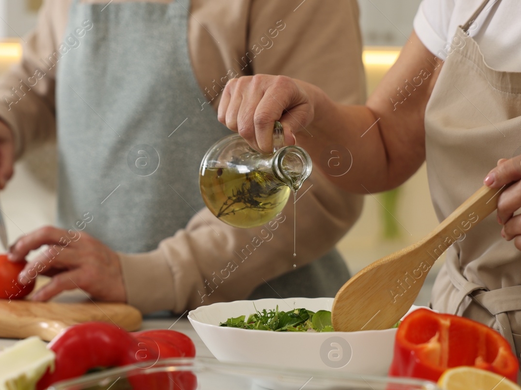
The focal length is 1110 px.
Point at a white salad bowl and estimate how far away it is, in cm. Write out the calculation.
Position in the image: (292, 342)
Edges: (193, 325), (392, 358)
Span in pixels = sqrt((392 - 193)**2 + (358 - 325)**2) = 202 px
Actual span ~ 18.2 cm
Distance from the camera = focal length * actual span / span in pixels = 1110 * 18.2 / 202 = 100.0 cm
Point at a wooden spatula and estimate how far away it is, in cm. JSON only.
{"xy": [417, 258], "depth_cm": 105.8}
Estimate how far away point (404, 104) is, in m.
1.37
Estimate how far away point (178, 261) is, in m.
1.52
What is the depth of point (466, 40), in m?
1.20
